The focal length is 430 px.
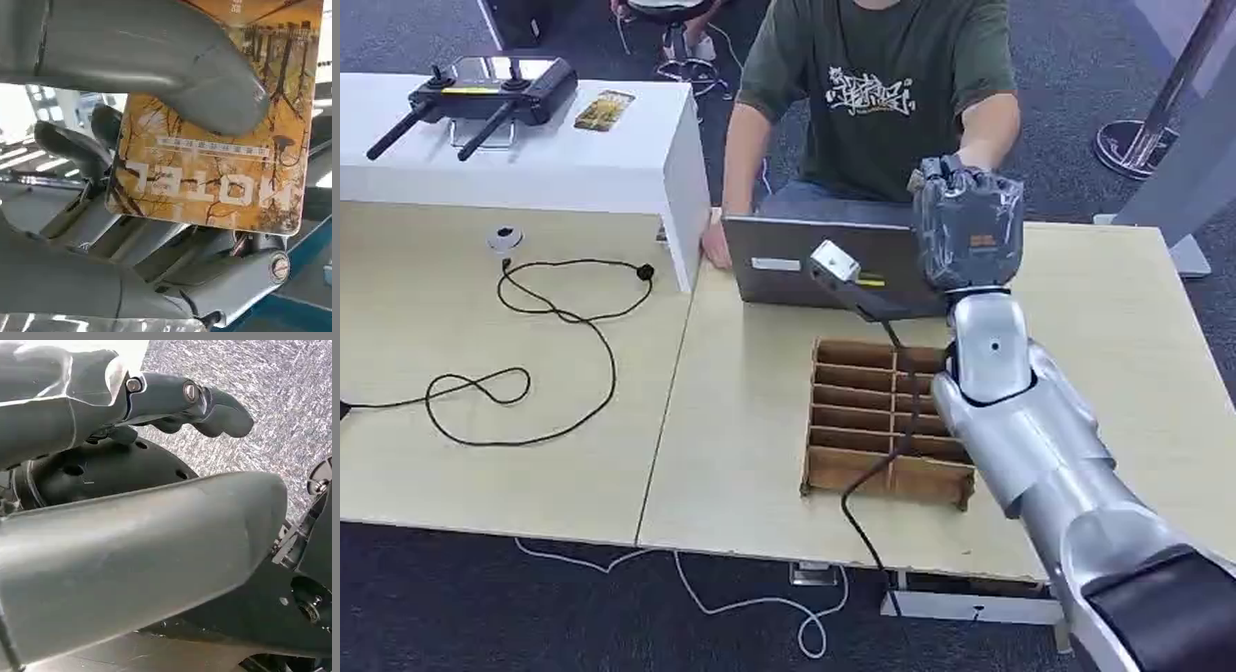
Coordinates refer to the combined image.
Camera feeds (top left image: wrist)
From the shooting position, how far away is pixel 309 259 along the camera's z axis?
3.095 meters

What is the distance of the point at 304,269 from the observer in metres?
2.979

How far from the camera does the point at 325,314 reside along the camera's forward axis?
7.387 feet

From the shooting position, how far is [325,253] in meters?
3.194

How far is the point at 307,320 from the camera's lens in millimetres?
2365
